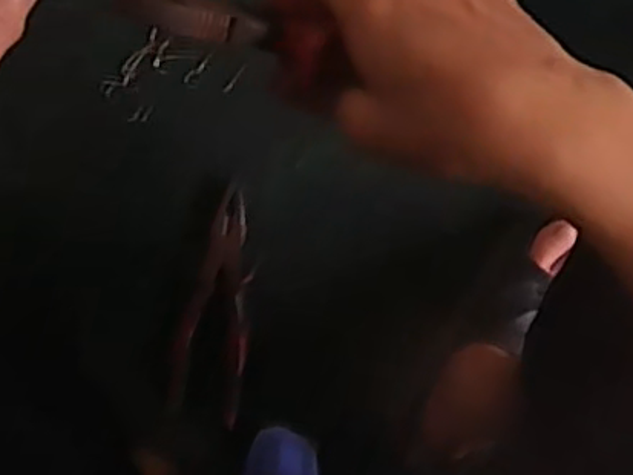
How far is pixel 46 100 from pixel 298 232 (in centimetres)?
22.8

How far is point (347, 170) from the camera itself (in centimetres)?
75.1

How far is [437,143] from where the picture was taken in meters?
0.295

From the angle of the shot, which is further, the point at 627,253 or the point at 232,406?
the point at 232,406

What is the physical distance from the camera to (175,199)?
73.9 centimetres

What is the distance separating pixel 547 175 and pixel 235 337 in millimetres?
501

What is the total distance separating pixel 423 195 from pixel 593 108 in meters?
0.460

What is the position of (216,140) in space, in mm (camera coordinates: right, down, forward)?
(-83, -81, 748)

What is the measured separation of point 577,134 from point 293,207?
48.2cm

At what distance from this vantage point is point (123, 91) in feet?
2.416

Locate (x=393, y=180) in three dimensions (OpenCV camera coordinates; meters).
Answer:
(0.064, -0.048, 0.749)

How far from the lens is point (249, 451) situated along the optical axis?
2.429 ft

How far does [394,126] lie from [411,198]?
1.467 ft

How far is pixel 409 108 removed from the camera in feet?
0.974

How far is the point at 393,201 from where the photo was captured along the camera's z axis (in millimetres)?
750

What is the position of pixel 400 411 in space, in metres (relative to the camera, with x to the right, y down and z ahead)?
(0.070, 0.144, 0.745)

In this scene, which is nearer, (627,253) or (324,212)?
(627,253)

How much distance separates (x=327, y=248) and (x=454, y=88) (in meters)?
0.474

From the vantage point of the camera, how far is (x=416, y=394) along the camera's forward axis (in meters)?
0.743

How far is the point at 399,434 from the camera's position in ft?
2.429
